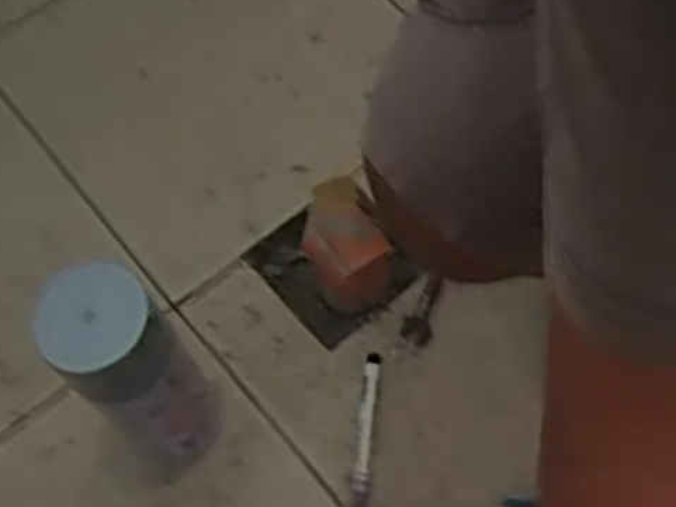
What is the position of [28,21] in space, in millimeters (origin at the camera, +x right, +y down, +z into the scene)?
(-281, -211, 965)

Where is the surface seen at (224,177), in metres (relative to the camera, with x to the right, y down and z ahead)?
(-0.093, -0.062, 0.847)

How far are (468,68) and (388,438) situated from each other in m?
0.396

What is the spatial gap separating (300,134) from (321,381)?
217 mm

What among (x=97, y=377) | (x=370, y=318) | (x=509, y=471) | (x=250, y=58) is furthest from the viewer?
(x=250, y=58)

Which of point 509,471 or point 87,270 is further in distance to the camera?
point 509,471

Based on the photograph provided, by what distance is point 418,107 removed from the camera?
38.5 centimetres

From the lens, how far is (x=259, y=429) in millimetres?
741

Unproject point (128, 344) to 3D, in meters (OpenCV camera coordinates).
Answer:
(-0.108, 0.048, 0.540)

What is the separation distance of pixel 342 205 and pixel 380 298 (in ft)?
0.279

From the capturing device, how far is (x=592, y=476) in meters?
0.272

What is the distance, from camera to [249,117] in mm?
855

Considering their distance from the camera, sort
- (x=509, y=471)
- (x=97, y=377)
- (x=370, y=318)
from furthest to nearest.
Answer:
(x=370, y=318), (x=509, y=471), (x=97, y=377)

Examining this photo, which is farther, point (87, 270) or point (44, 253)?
point (44, 253)

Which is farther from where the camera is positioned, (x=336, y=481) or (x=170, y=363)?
(x=336, y=481)

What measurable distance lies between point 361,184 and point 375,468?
0.220 metres

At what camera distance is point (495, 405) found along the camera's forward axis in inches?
28.10

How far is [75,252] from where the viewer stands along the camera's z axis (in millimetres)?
811

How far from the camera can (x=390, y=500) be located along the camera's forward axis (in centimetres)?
69.7

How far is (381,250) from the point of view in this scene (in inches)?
27.62

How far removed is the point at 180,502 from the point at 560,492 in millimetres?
478

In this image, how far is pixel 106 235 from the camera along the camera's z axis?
0.807 metres

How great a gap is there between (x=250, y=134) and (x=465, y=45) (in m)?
0.493
